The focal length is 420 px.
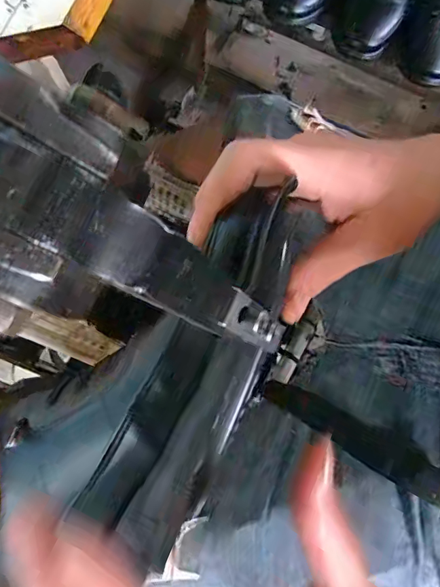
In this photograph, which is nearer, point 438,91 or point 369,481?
point 369,481

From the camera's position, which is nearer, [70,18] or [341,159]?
[341,159]

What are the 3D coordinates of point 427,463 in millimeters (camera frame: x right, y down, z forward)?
(187, 151, 422)

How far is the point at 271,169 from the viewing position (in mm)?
191

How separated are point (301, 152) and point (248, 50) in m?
1.119

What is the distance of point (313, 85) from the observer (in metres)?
1.173

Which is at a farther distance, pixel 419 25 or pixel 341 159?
pixel 419 25

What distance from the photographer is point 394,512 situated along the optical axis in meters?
0.443

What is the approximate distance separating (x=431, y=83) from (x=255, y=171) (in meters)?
0.582

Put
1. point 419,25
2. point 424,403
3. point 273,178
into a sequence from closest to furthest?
point 273,178, point 424,403, point 419,25

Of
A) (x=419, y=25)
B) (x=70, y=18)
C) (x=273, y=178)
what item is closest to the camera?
(x=273, y=178)

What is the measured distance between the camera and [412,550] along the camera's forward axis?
44.0cm

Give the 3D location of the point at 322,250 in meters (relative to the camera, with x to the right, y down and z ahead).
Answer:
(0.052, -0.024, 0.218)

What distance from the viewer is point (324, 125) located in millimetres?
564

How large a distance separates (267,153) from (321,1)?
1.947 ft

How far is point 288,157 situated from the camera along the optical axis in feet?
0.629

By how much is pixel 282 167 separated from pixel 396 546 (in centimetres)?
40.5

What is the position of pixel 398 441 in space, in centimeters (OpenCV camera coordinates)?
(16.8, 13.7, 43.7)

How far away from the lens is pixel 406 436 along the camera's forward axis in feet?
1.432

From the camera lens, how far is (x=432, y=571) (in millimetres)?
445

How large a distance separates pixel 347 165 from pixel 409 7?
0.578 m

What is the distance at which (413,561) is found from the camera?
0.438 meters

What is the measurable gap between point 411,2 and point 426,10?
0.082 ft
